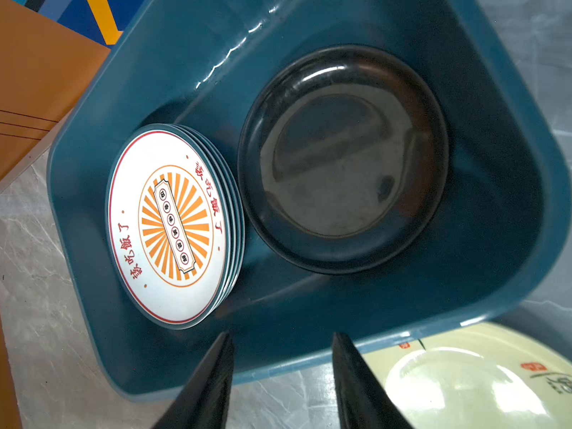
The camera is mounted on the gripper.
The surface at (327, 314) is how far from the camera? Give it in centimetres. Reply in plain English.
17 cm or so.
Say how far the black plate seen at (341, 163) is from the surface at (565, 78). Give it in centimetres. Reply in plain English.
That's roughly 13 cm.
What's the camera depth reading for the black plate seen at (341, 163)? Give it in centimetres. Reply in plain English.
Somewhere near 17 cm.
what is distance of the surface at (565, 78) to the camera
Give it in centimetres. Reply in plain English.
It's 13 cm away.
